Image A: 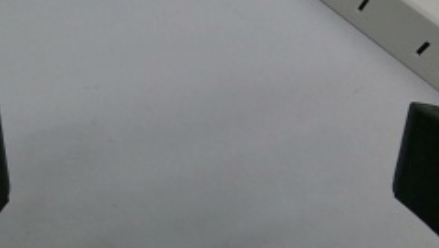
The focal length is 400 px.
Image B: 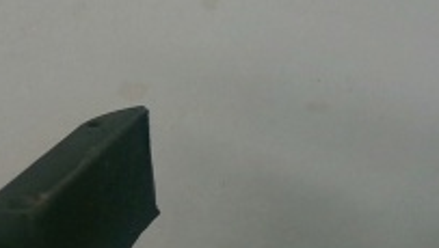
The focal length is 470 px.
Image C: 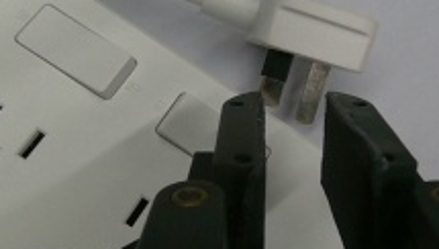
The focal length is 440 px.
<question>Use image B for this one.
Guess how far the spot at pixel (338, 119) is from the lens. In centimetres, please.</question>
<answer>13.8</answer>
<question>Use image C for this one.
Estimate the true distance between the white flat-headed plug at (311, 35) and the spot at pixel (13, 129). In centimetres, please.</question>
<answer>8.3</answer>
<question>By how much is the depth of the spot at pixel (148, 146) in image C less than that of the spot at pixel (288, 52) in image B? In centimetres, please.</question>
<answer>3.5</answer>
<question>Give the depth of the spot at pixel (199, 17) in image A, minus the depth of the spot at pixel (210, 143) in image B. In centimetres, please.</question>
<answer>3.4</answer>
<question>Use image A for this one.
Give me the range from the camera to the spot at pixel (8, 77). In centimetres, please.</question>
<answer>14.1</answer>
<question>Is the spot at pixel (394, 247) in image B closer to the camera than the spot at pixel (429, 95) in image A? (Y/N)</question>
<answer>Y.</answer>
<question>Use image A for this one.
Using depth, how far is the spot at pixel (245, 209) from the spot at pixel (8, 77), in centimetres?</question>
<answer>9.8</answer>
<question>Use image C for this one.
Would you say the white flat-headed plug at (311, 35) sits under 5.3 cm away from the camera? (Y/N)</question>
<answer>N.</answer>
